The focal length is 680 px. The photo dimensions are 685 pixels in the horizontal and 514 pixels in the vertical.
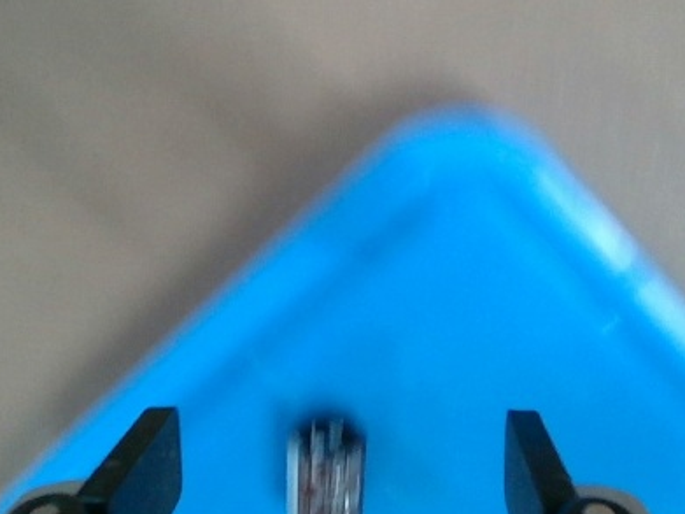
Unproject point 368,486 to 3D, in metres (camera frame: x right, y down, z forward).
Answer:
(0.011, 0.093, 0.284)

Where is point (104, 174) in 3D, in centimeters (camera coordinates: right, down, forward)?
(-8.6, -3.0, 25.1)

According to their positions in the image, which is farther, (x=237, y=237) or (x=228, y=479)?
(x=228, y=479)

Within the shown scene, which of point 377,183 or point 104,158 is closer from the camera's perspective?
point 377,183

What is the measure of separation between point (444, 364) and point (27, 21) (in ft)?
0.635

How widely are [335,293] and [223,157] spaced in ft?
0.210

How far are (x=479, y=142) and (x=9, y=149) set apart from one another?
0.169 m

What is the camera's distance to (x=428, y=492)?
0.283m

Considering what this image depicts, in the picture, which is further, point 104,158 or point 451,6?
point 104,158

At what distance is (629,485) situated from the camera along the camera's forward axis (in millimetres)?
274

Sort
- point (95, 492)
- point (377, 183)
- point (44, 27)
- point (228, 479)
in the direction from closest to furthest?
point (95, 492)
point (377, 183)
point (44, 27)
point (228, 479)

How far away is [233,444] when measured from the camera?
282mm

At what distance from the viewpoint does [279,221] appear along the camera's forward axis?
0.251 m

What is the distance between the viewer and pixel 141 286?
0.265m

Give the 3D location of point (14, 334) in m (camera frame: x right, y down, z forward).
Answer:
(-0.128, 0.030, 0.276)

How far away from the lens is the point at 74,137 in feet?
0.810

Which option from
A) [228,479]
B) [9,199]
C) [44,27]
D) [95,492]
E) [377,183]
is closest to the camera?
[95,492]

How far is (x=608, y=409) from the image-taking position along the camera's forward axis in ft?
0.864

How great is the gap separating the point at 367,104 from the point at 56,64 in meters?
0.109

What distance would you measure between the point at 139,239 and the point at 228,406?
0.242 feet

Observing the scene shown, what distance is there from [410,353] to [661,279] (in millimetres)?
97

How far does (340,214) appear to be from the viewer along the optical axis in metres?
0.212

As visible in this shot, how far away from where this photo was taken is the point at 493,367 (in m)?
0.261
